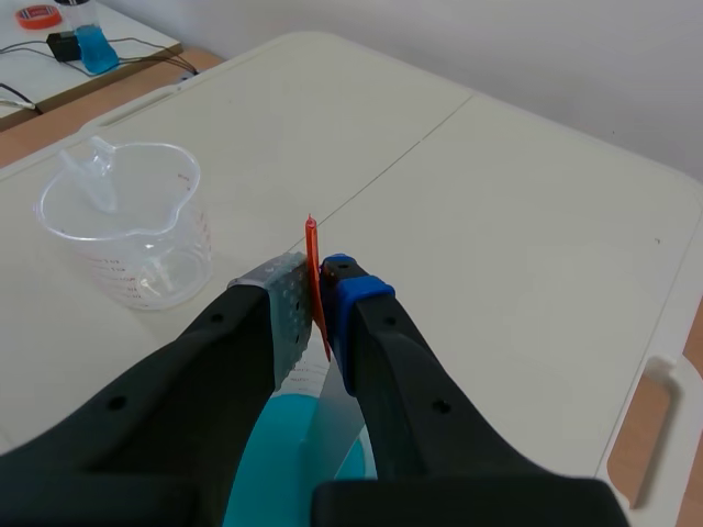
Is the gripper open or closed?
The gripper is closed, with its jaws pinched around a thin object.

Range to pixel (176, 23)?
Roughly 988 millimetres.

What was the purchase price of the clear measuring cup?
The price of the clear measuring cup cannot be determined from the photo.

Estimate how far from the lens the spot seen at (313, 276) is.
Roughly 124 millimetres.

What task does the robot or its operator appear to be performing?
A slender reddish-orange item appears to be being handled above something turquoise, although the exact purpose is unclear.

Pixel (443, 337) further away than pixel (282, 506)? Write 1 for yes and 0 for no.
1

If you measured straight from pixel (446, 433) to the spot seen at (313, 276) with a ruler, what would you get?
Roughly 71 millimetres.

